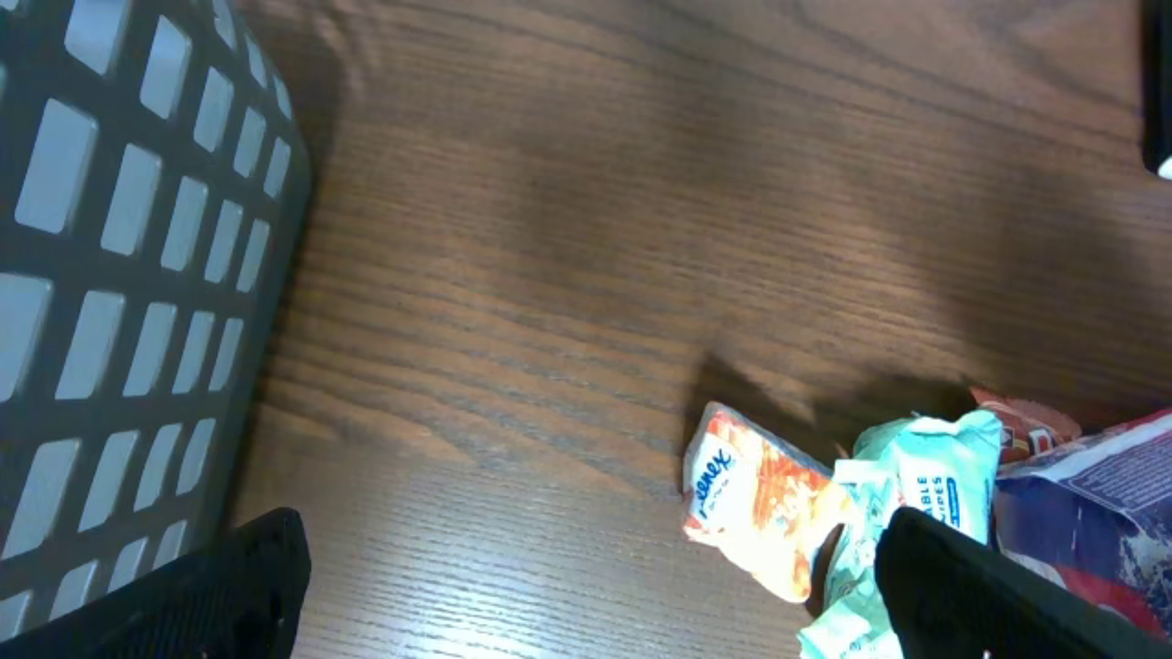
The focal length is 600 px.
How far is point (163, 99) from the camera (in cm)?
14.8
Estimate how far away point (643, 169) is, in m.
0.270
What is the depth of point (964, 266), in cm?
26.8
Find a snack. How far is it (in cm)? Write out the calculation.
Location: (766, 504)
Edges: (685, 460), (821, 543)
Apparent size = √((821 − 685)² + (543 − 460)²) = 159 px
Real size ≈ 5.7 cm
Distance from the camera = focal length × real size / apparent size = 600 × 5.7 / 159 = 21.5 cm
